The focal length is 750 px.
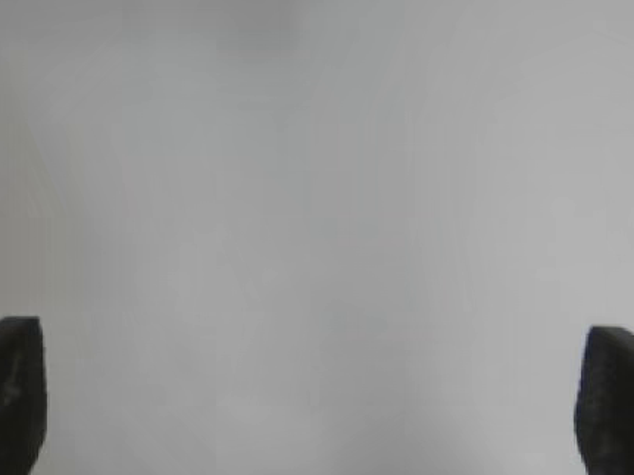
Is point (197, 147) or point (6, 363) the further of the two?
point (197, 147)

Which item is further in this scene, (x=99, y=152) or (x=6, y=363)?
(x=99, y=152)

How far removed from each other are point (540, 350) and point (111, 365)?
0.589 feet

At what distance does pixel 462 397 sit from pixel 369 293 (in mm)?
62

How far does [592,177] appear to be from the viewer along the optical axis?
0.937 ft

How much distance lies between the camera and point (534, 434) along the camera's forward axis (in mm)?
330

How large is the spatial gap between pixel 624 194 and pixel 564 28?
6.9 cm

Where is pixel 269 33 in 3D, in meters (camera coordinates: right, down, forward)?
(-0.017, -0.074, 0.268)

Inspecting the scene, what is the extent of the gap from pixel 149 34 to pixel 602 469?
8.48 inches

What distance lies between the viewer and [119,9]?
0.267 m

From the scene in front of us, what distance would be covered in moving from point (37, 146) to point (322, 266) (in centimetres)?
12.0

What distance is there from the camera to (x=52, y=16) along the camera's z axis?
0.880 feet

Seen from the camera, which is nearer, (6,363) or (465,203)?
(6,363)

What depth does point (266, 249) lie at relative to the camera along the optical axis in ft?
0.986

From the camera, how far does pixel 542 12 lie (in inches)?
10.36

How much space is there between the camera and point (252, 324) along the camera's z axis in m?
0.313

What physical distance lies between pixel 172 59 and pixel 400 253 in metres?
0.116

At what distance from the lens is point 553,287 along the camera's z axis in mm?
303

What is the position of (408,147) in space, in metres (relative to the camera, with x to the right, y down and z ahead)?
(0.035, -0.034, 0.282)

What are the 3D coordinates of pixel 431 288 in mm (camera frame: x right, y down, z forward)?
(47, 21, 305)

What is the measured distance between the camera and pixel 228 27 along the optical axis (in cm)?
26.8
